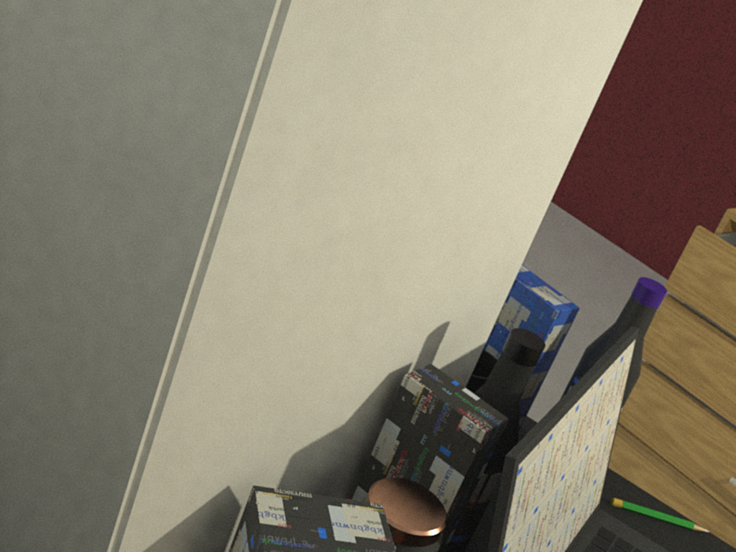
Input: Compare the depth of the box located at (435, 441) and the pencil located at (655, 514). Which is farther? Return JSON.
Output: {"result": "pencil"}
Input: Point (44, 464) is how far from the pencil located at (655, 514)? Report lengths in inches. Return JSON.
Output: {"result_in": 27.7}
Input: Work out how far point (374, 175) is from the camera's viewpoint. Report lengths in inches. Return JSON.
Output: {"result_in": 25.9}
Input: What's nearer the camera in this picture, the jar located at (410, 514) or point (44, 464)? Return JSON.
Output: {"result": "point (44, 464)"}
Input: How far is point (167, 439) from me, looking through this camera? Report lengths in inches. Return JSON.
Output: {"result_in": 24.6}
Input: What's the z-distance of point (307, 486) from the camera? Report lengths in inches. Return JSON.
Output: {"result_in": 33.0}
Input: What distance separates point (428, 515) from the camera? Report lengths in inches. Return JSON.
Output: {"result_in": 31.1}
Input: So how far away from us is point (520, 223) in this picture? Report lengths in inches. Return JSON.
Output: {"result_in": 36.0}
